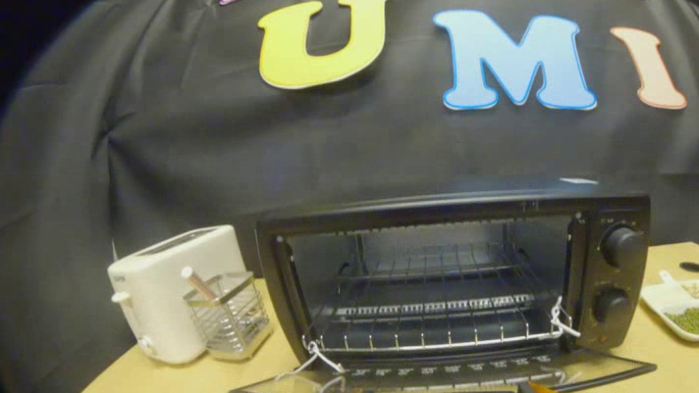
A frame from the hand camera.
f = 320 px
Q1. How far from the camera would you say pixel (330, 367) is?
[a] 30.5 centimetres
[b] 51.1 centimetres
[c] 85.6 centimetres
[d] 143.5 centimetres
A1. [a] 30.5 centimetres

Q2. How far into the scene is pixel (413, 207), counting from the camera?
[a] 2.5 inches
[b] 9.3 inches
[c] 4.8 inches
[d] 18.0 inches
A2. [b] 9.3 inches

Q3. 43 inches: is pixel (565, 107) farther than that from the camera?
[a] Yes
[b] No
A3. [b] No

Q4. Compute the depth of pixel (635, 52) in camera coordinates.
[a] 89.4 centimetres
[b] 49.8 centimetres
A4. [b] 49.8 centimetres

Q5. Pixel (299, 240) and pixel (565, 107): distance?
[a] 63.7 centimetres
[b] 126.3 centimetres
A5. [a] 63.7 centimetres

